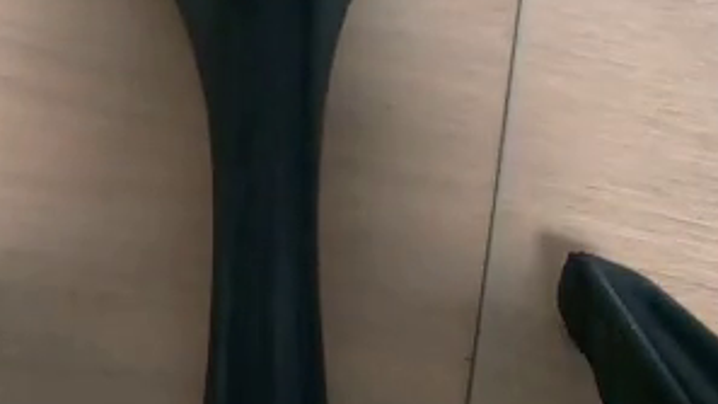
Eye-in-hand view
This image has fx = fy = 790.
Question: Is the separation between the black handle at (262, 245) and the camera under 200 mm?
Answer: Yep.

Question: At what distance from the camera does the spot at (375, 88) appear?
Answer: I'd estimate 143 mm.

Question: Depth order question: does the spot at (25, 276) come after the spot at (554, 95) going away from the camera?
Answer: Nope.

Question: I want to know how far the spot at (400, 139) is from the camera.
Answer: About 141 mm from the camera.

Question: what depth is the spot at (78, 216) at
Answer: 127 mm, roughly.

